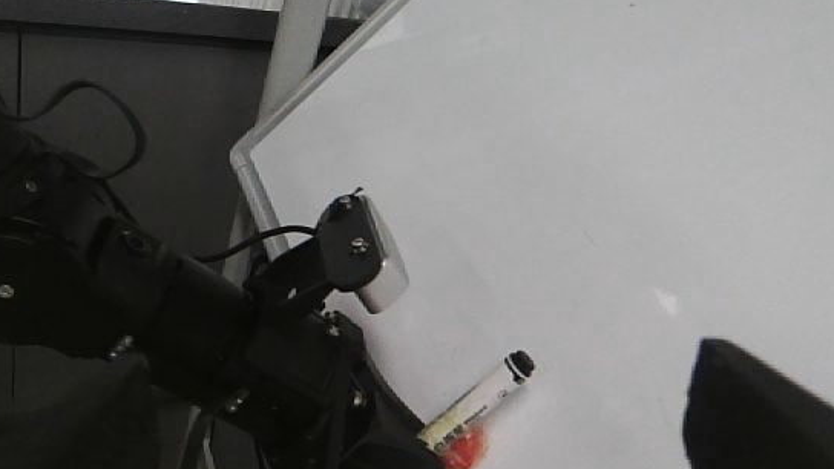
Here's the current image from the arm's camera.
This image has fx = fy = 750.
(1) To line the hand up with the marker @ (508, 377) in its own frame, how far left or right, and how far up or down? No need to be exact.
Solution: right 0.05 m, down 0.17 m
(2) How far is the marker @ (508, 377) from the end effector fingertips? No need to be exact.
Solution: 0.31 m
